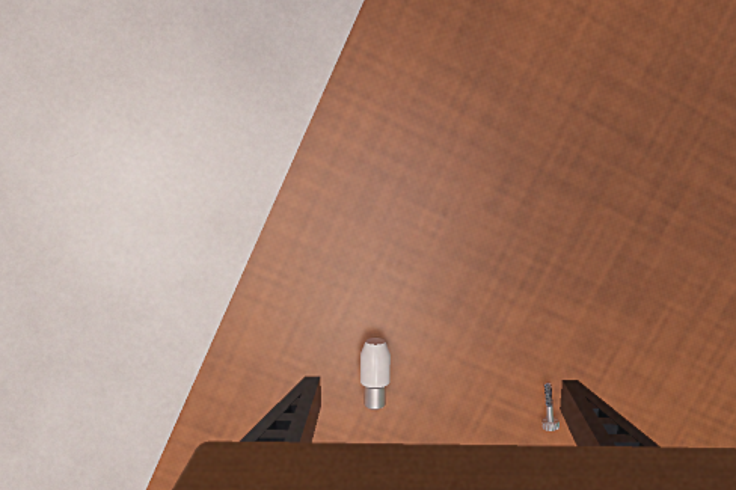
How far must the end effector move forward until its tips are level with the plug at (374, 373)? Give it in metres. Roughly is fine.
0.14 metres.

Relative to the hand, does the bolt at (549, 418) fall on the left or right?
Right.

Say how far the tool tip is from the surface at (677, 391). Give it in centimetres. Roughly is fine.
24 centimetres.

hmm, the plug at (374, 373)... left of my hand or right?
Left.

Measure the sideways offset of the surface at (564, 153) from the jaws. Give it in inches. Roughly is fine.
3 inches right.

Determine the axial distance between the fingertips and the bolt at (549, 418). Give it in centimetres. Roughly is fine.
16 centimetres.

